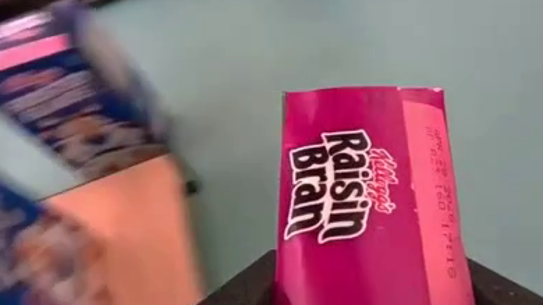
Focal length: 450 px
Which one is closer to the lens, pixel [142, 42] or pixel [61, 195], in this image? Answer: I'd say pixel [61, 195].
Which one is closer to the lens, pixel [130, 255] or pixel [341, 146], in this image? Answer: I'd say pixel [341, 146].
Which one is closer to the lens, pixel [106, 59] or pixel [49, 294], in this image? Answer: I'd say pixel [49, 294].
